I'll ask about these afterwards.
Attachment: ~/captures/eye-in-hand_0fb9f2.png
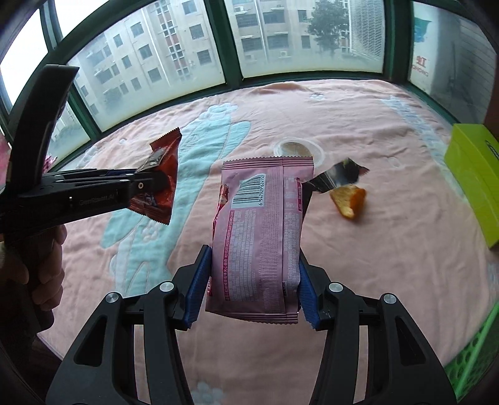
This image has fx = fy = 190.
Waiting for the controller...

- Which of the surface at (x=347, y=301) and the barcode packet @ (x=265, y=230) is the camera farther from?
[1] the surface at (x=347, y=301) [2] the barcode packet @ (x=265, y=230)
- [2]
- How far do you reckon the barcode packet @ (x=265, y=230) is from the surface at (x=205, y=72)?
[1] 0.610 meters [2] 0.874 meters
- [1]
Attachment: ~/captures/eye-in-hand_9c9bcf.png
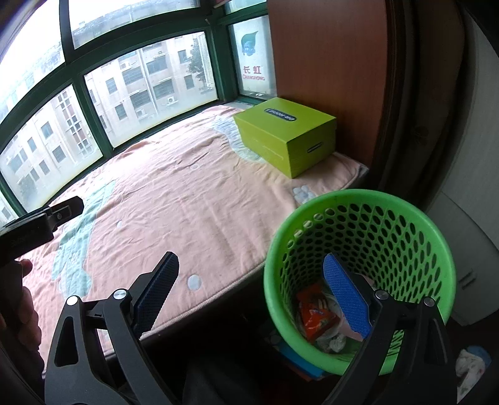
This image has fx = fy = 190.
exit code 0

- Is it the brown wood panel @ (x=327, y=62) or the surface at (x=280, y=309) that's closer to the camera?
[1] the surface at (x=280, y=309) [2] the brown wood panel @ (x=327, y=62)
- [1]
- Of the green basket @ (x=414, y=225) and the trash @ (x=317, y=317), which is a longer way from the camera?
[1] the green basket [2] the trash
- [2]
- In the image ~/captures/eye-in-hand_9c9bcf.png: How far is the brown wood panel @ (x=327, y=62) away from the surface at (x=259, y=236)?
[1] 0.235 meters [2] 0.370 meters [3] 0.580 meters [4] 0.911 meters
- [2]
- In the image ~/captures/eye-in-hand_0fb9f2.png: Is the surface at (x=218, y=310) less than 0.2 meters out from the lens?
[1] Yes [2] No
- [1]
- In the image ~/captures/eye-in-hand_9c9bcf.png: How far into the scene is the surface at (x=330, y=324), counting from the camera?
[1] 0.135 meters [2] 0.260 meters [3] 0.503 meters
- [2]
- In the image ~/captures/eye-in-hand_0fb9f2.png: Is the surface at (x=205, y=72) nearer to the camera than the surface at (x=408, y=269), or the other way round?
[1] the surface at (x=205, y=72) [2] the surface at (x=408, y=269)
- [2]
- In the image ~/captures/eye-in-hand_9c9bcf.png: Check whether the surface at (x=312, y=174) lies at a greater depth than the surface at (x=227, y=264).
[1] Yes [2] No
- [1]
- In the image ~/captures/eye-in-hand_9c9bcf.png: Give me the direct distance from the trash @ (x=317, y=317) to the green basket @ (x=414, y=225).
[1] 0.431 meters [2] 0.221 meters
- [2]
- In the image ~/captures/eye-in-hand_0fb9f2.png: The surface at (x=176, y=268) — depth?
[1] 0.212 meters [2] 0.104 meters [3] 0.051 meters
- [1]
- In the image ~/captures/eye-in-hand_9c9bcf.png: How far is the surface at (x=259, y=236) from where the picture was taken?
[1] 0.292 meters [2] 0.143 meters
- [1]
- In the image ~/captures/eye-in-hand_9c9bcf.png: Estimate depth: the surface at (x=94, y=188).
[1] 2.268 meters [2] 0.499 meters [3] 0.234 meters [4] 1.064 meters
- [2]
